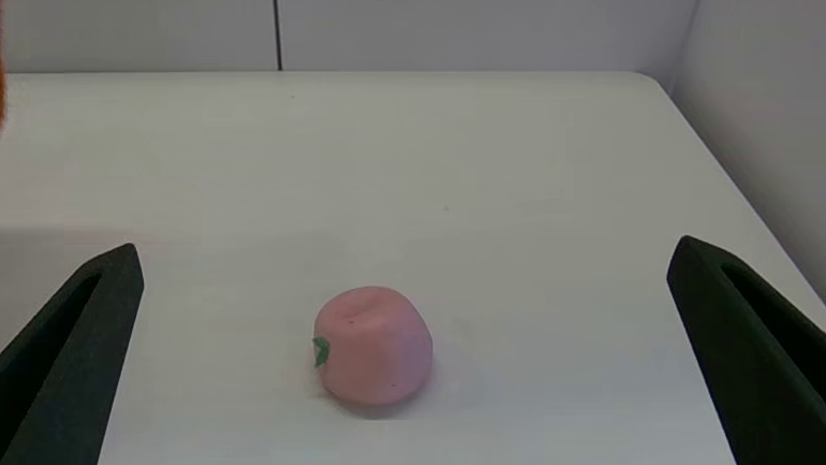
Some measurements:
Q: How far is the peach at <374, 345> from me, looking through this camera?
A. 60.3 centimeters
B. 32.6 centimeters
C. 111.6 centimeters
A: B
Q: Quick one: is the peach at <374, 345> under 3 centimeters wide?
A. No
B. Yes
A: A
